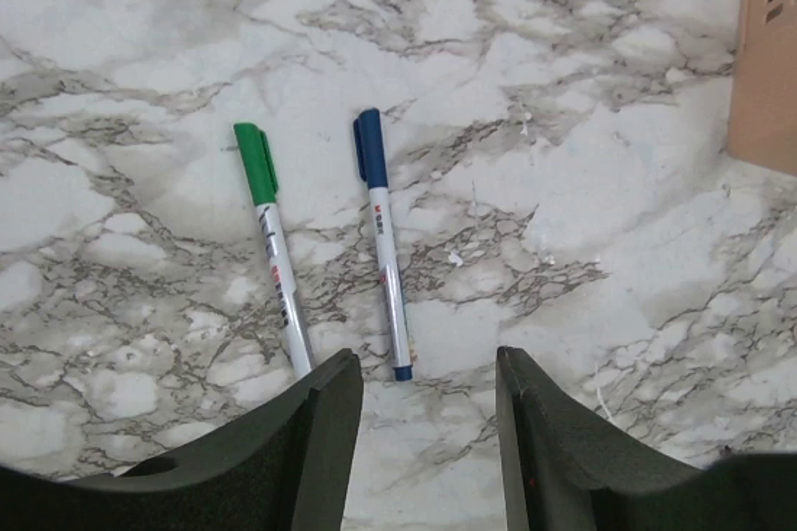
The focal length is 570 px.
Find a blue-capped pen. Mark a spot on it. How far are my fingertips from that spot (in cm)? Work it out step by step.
Where the fingertips would meet: pixel (427, 359), depth ≈ 14.9 cm
Blue-capped pen: pixel (381, 238), depth ≈ 29.2 cm
Ahead = object depth - fingertip depth = 29.2 - 14.9 = 14.3 cm
Right of the fingertips ≈ -3.0 cm
Down from the fingertips ≈ -4.4 cm
Straight-line distance = sqrt(ahead^2 + right^2 + down^2) = sqrt(14.3^2 + (-3.0)^2 + (-4.4)^2) = 15.3 cm
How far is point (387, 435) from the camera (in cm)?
29.4
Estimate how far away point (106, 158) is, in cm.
27.1
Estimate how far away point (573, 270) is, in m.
0.327
